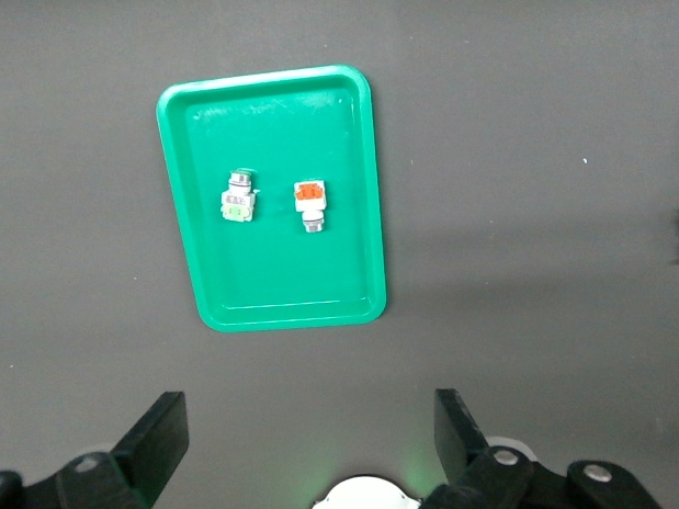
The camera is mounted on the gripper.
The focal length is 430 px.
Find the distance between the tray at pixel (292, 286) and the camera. approx. 60.7 centimeters
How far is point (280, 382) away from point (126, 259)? approx. 29.3 centimeters
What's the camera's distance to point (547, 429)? approx. 65.1 centimeters
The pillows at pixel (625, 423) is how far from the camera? pillows not found
